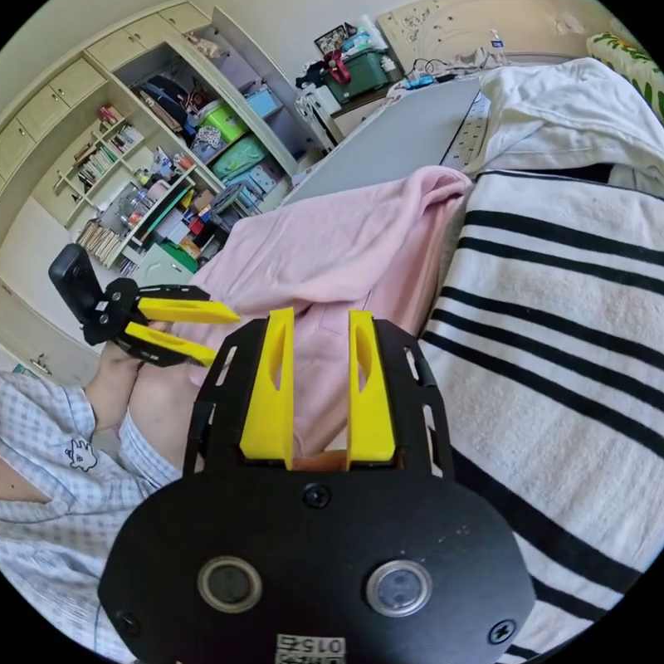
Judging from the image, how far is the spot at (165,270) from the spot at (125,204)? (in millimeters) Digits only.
797
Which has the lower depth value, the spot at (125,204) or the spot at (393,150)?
spot at (393,150)
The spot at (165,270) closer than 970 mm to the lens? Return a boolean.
false
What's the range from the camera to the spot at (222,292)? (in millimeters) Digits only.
426
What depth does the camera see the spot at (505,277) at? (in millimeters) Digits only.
134
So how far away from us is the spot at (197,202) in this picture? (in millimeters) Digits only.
1907
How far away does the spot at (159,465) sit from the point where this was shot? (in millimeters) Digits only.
385
